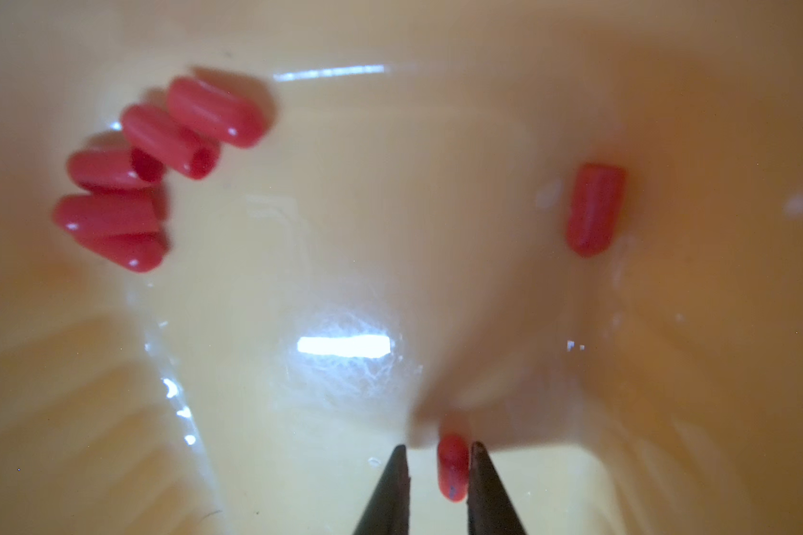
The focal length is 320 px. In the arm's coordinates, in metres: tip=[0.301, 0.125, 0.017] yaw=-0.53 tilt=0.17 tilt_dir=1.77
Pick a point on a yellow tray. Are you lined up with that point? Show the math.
Yellow tray: at (384, 199)
Spot straight below the gripper: (440, 449)
Gap right in the picture ≈ -0.014 m
Gap up in the picture ≈ 0.071 m
Picture right, in the arm's axes = (cos(yaw), sin(yaw)) = (cos(-0.53), sin(-0.53)) = (0.863, -0.506)
Picture up, in the arm's axes = (-sin(yaw), cos(yaw)) = (0.506, 0.863)
Move = gap right * picture right + gap up * picture up = -0.014 * (0.863, -0.506) + 0.071 * (0.506, 0.863) = (0.024, 0.068) m
Target = tip + move = (0.301, 0.125) + (0.024, 0.068) = (0.325, 0.193) m
Distance to move = sqrt(0.024^2 + 0.068^2) = 0.072 m
Lined up (within 0.02 m)? 0.072 >= 0.02, so no
